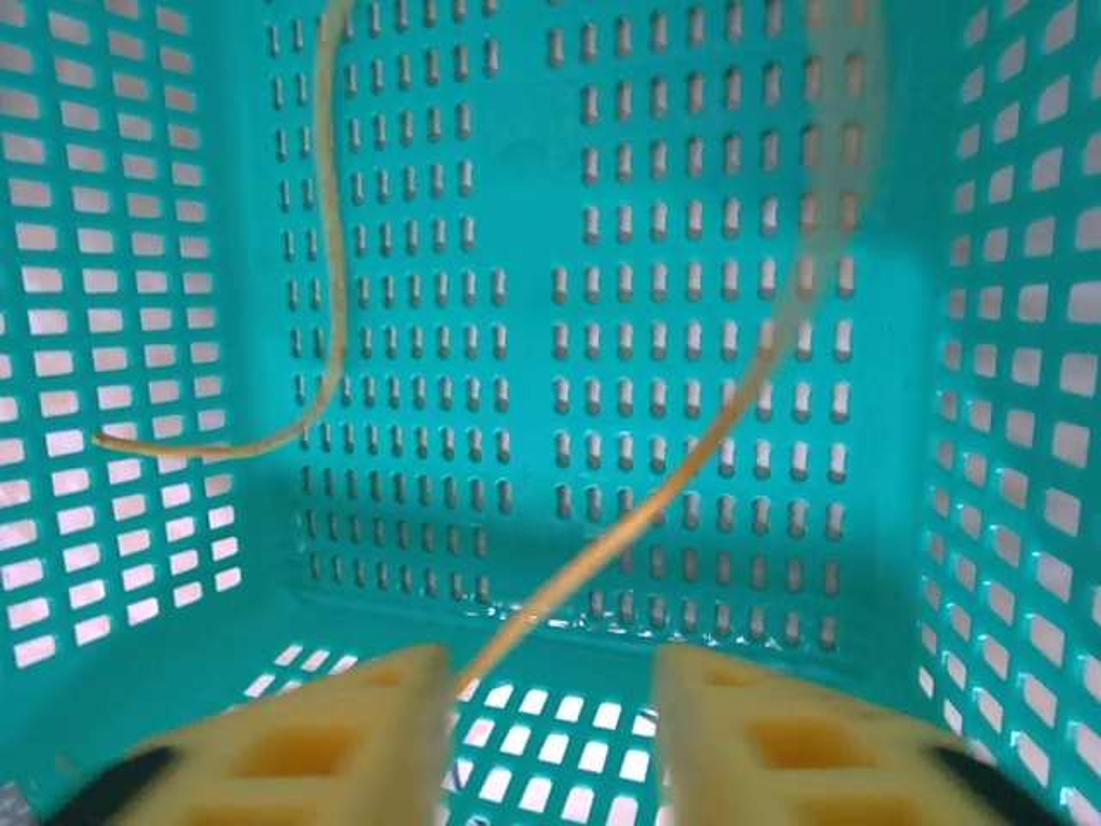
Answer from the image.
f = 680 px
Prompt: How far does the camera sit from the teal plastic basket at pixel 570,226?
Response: 17.9 cm.

